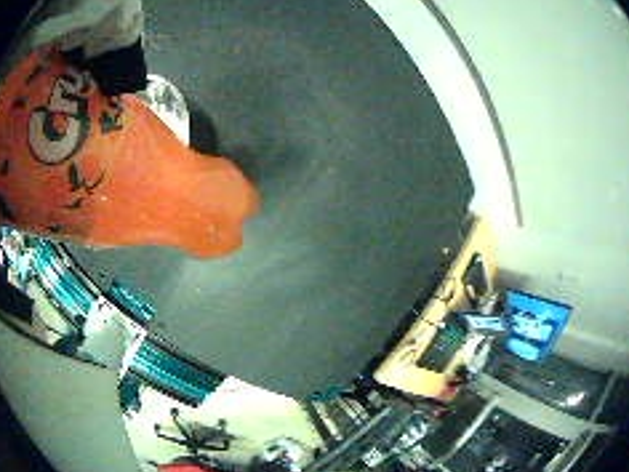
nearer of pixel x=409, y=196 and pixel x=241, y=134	Pixel x=241, y=134
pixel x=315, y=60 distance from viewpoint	327 millimetres
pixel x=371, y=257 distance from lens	442 millimetres
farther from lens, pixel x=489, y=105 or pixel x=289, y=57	Pixel x=489, y=105
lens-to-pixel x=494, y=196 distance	582 millimetres
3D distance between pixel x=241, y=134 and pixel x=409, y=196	402 millimetres
